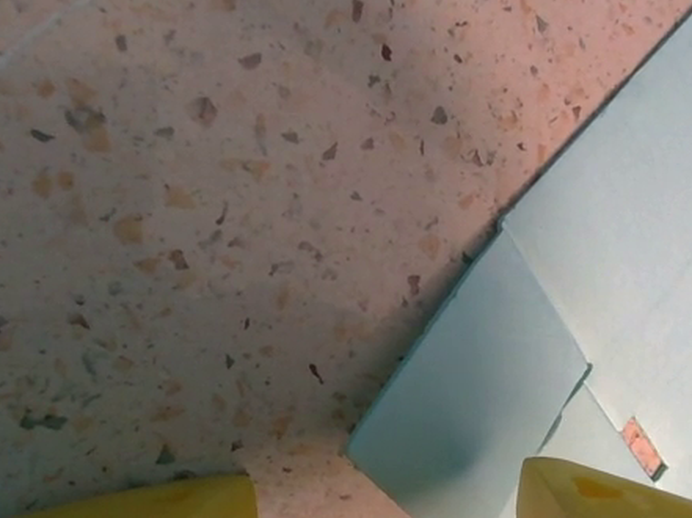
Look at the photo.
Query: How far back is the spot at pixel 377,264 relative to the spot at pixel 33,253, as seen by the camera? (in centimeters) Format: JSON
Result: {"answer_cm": 2.0}
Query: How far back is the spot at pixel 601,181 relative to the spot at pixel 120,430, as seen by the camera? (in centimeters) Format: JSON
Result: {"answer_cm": 3.0}
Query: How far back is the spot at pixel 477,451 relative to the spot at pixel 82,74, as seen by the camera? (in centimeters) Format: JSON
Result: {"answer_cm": 3.6}
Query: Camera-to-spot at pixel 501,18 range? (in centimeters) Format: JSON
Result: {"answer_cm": 9.5}
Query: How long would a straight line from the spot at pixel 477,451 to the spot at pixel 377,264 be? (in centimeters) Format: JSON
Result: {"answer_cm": 4.1}
